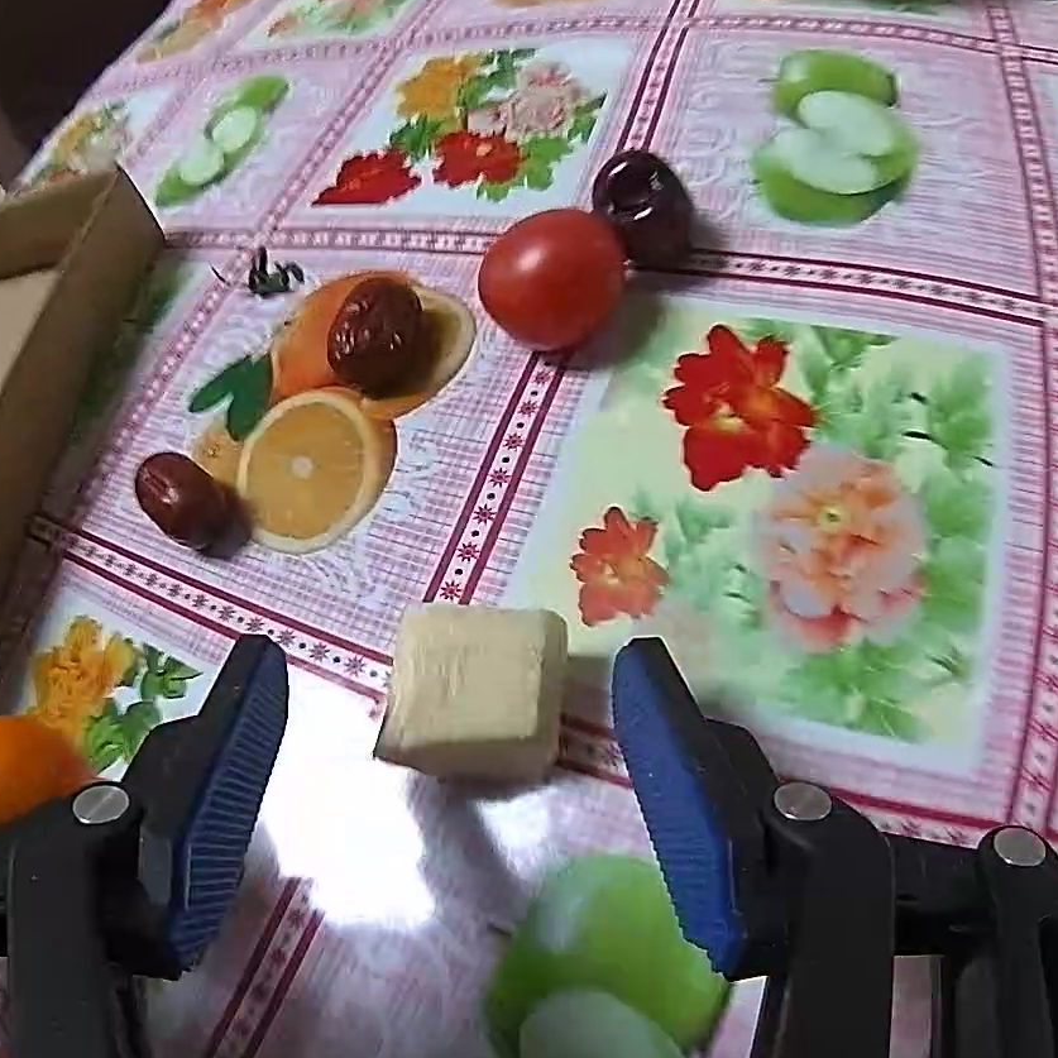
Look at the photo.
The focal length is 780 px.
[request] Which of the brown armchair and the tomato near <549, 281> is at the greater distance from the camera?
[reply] The brown armchair is further away.
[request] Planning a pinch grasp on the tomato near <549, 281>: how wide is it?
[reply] Roughly 0.034 metres.
